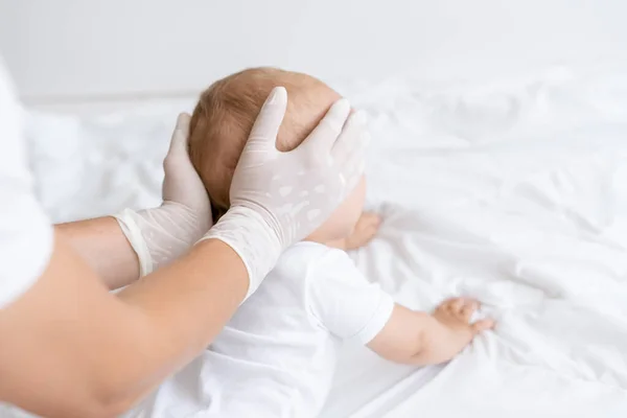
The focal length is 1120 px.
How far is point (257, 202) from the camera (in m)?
0.897
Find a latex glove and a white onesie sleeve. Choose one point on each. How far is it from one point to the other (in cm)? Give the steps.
Latex glove: pixel (288, 183), depth ≈ 90.0 cm
White onesie sleeve: pixel (347, 299), depth ≈ 92.2 cm
Gap in the image plane ≈ 10.6 cm
Depth gap = 92.2 − 90.0 = 2.2 cm
Distance = √(gap in the image plane² + depth gap²) = √(10.6² + 2.2²) = 10.8 cm
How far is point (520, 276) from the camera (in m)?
1.076
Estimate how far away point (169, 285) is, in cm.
78.4
